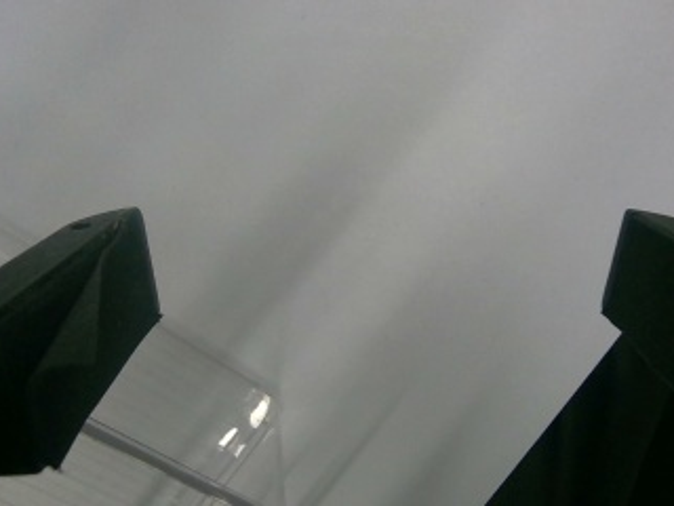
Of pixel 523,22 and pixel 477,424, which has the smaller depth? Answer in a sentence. Of pixel 523,22 and pixel 477,424, the one in front from the camera's view is pixel 523,22.
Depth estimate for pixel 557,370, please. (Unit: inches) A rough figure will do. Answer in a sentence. The distance from the camera to pixel 557,370 comes out to 8 inches.
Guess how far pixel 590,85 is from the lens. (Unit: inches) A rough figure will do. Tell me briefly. Pixel 590,85 has a depth from the camera of 7 inches.
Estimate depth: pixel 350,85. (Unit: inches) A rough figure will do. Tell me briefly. Pixel 350,85 appears at a camera distance of 7 inches.
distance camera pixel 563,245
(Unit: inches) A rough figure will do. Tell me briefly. The scene depth at pixel 563,245 is 8 inches.
